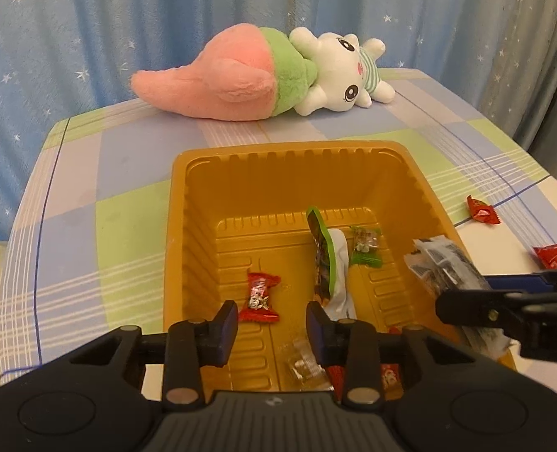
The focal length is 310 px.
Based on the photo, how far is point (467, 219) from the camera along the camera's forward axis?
12.13 inches

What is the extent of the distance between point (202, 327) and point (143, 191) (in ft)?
0.851

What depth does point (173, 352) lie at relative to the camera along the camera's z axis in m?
0.077

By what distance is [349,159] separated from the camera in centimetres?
27.0

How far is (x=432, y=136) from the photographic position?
411mm

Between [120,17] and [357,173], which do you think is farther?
[120,17]

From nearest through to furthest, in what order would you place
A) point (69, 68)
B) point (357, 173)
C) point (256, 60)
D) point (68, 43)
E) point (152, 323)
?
point (152, 323) < point (357, 173) < point (256, 60) < point (68, 43) < point (69, 68)

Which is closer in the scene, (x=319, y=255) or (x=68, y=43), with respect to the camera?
(x=319, y=255)

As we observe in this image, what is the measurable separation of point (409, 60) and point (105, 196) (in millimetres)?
722

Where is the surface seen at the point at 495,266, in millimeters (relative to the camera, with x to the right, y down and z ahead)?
(232, 41, 269)

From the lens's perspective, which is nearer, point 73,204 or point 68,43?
point 73,204

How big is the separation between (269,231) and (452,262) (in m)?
0.166

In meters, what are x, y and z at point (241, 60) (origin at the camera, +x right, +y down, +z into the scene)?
(-0.042, -0.192, 0.319)

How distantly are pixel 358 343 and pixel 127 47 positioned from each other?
1.913 feet

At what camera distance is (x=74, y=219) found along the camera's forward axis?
285 millimetres

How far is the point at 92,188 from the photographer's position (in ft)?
1.038

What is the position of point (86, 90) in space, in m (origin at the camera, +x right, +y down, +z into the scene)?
(-0.352, -0.251, 0.448)

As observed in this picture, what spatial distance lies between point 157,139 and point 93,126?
0.144 m

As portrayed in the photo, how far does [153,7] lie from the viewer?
16.47 inches

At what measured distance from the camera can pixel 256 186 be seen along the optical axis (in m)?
0.271

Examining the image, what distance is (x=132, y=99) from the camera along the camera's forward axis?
50.4cm

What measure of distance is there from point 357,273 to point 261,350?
0.105 metres

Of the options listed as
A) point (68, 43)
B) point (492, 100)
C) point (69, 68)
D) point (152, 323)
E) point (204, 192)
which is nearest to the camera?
point (152, 323)
